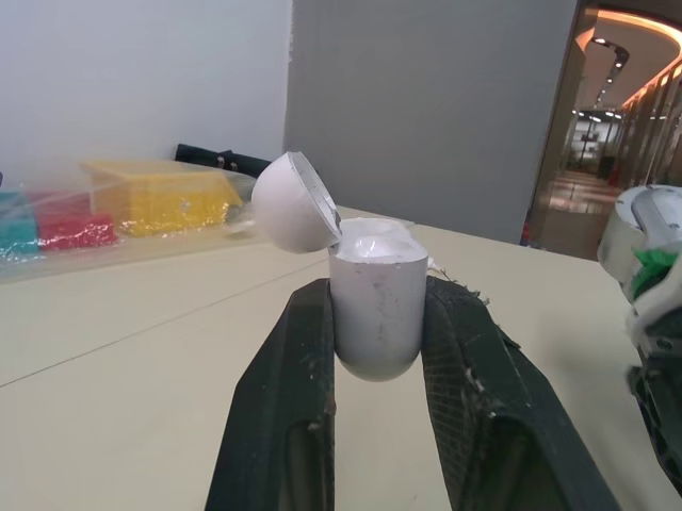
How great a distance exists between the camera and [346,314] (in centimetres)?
8.3

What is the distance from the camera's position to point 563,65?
0.790m

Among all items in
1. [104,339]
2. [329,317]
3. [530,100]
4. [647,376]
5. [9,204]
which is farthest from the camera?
[530,100]

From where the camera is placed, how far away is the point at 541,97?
812mm

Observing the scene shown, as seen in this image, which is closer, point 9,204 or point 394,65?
point 9,204

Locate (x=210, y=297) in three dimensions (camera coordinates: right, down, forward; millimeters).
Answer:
(-120, 37, 374)

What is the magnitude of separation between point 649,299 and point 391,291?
0.177 m

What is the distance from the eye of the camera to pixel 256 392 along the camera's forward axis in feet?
0.208

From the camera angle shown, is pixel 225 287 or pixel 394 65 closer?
pixel 225 287

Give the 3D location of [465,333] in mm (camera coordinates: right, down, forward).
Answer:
(21, 13, 70)

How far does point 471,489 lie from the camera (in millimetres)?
65

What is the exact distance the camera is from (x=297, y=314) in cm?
7.7

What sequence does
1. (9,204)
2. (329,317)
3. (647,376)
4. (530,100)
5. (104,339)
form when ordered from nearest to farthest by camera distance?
(329,317) < (647,376) < (104,339) < (9,204) < (530,100)

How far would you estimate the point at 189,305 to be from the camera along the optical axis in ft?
1.169

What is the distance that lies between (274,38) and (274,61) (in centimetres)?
4.3

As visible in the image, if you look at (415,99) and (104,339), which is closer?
(104,339)

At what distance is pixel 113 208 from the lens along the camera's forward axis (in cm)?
45.7

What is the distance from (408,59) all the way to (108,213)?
674 millimetres

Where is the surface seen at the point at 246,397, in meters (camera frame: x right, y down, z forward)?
(-0.015, 0.022, 0.063)

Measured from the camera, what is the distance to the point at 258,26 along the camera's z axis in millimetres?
816

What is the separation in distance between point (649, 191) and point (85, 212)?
0.495m

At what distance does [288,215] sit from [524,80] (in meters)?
0.885

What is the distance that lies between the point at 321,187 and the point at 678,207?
8.86 inches
